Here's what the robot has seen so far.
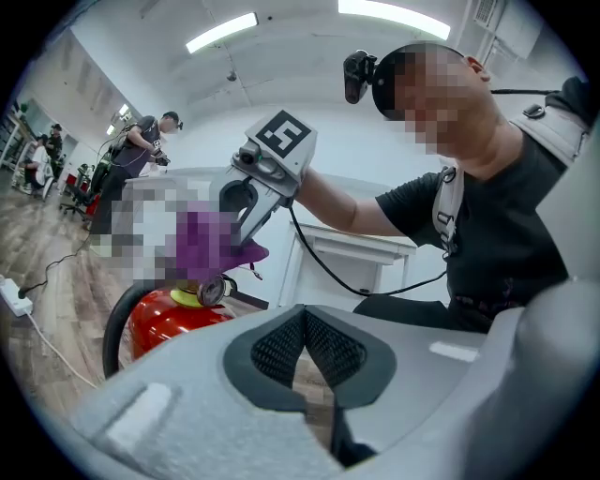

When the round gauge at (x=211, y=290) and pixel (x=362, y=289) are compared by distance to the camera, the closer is the round gauge at (x=211, y=290).
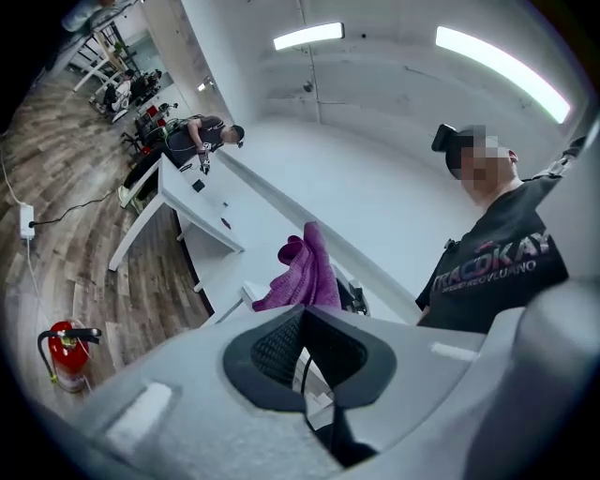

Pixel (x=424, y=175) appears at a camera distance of 1.30 meters.
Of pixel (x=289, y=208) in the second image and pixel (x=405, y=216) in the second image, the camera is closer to pixel (x=405, y=216) in the second image.
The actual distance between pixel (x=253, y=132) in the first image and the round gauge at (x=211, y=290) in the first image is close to 0.19 meters.
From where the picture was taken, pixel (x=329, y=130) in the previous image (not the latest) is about 1.57 meters away.
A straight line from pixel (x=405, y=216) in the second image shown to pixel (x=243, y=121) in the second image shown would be 3.68 meters long.
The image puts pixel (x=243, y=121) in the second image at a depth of 2.61 meters.
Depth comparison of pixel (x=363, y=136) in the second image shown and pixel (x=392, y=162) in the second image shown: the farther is pixel (x=363, y=136) in the second image shown.
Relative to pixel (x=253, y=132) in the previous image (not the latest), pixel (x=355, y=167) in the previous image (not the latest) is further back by 1.23 meters.
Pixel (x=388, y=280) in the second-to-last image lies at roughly 1.14 meters from the camera.
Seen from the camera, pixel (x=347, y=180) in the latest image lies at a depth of 1.44 meters.
